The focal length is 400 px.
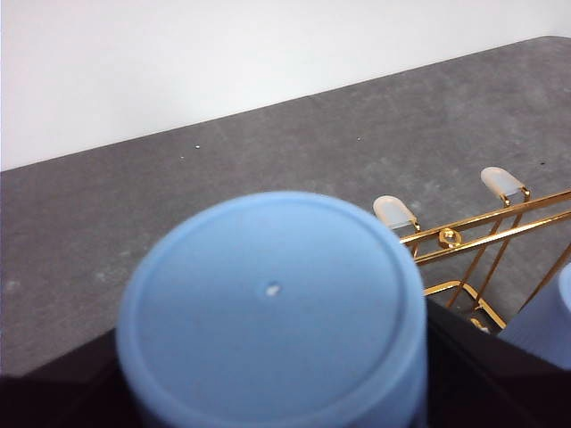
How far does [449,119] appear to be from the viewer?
1.930ft

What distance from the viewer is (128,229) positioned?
0.447m

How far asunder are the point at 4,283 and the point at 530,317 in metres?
0.448

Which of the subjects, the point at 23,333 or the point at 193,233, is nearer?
the point at 193,233

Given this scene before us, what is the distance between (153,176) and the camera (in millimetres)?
513

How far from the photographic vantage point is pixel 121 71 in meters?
0.502

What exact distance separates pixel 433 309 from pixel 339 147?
0.444 meters

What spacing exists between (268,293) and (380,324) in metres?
0.023

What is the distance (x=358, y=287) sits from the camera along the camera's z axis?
84mm

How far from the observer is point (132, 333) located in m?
0.080

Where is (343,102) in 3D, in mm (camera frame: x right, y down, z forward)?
(78, -173, 627)

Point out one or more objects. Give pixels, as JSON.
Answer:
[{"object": "rack", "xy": [482, 233]}]

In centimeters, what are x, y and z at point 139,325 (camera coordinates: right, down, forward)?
(-3.0, 2.2, 8.1)

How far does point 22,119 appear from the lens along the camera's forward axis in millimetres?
488

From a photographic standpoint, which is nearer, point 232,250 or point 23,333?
point 232,250

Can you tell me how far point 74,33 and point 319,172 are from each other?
321 mm

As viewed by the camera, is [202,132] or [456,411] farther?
[202,132]

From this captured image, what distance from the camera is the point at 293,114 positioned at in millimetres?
609
